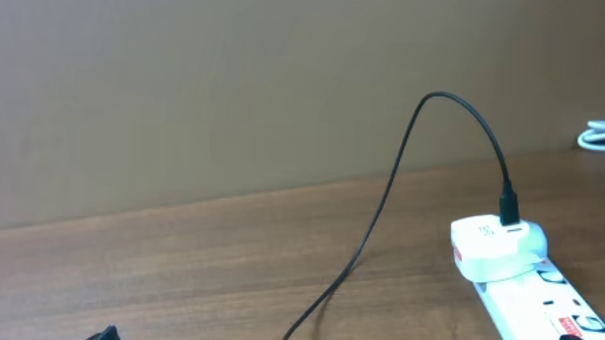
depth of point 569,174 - 52 cm
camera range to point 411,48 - 56 cm
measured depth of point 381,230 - 49 cm
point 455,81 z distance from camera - 57 cm
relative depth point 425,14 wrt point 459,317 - 20 cm
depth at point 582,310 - 30 cm
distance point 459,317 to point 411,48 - 34 cm
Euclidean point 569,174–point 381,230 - 25 cm
